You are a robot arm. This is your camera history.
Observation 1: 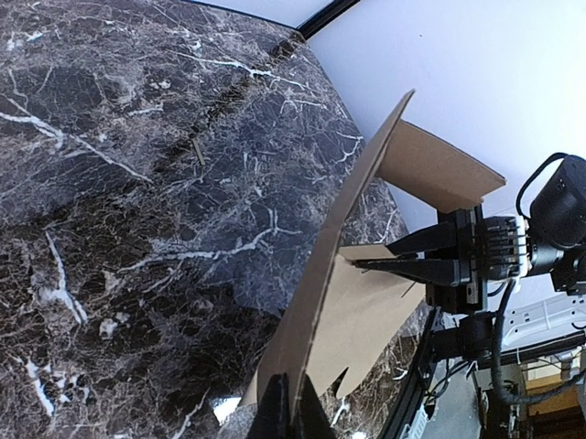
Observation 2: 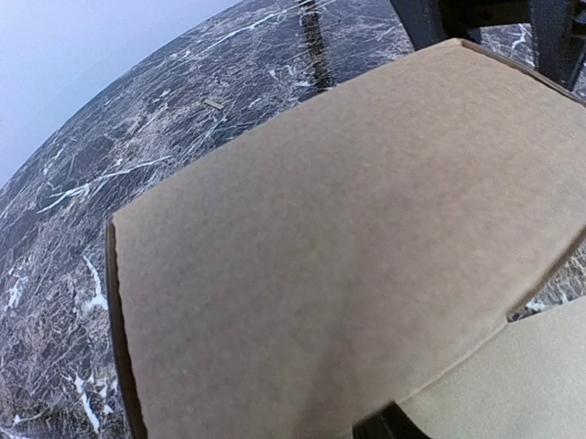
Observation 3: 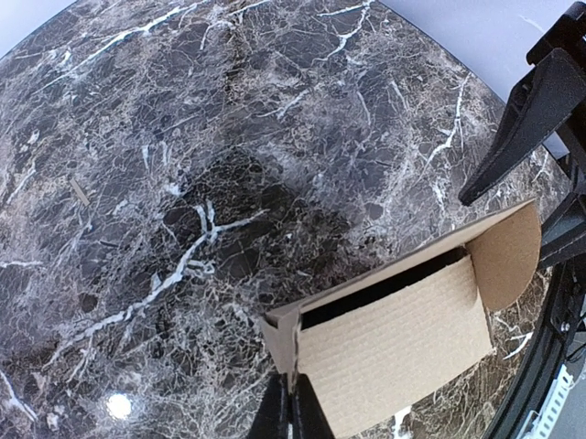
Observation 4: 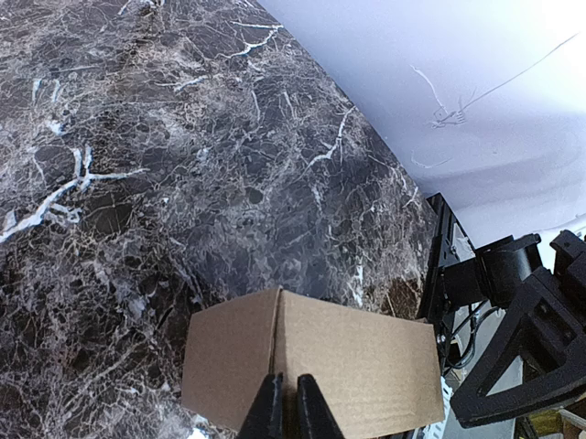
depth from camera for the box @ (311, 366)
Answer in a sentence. It's about 10.2 cm away.
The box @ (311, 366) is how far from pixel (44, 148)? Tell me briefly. Close to 20.6 cm.
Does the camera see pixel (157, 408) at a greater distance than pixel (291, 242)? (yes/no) No
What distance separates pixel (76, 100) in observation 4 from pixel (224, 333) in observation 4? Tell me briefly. Straight line: 19.9 cm.
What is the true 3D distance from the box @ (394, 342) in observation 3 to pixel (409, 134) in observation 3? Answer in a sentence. It's about 23.5 cm.
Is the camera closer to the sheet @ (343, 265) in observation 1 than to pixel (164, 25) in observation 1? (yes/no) Yes
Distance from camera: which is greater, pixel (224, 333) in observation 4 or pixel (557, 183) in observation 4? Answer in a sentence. It's pixel (557, 183) in observation 4.
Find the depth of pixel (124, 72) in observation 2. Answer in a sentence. The camera is 43.6 cm from pixel (124, 72) in observation 2.
